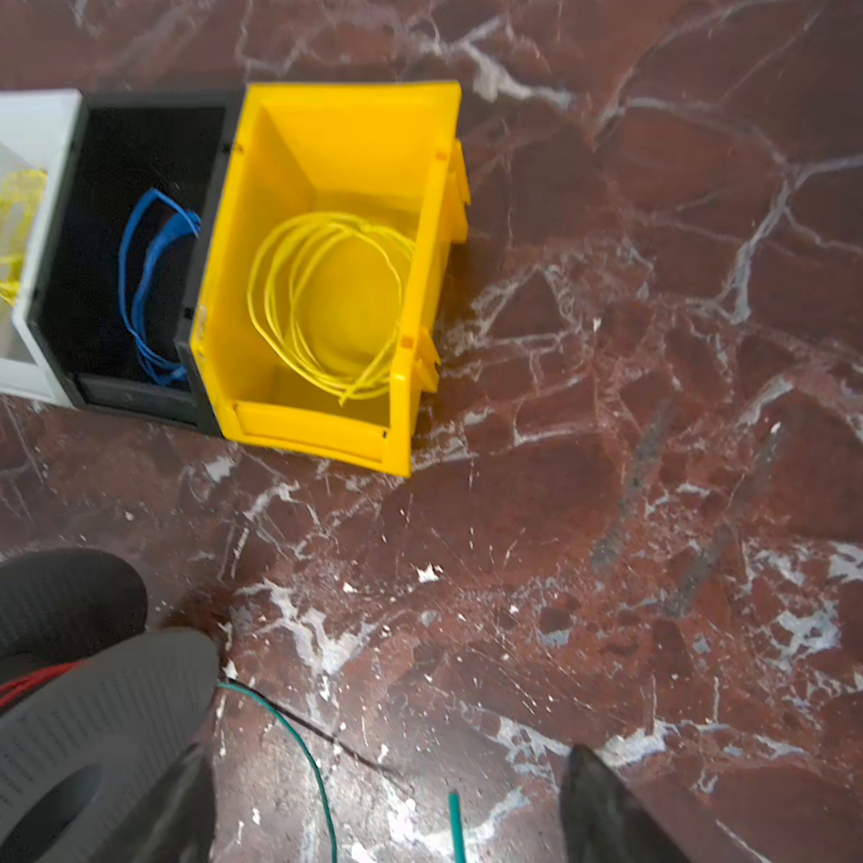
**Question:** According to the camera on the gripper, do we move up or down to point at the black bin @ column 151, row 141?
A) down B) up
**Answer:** B) up

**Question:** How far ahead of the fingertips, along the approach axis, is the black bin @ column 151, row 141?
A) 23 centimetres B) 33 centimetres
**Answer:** B) 33 centimetres

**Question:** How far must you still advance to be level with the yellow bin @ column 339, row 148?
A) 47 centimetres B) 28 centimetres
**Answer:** B) 28 centimetres

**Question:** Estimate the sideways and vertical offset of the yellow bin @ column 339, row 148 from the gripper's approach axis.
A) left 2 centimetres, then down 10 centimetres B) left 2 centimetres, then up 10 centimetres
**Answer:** B) left 2 centimetres, then up 10 centimetres

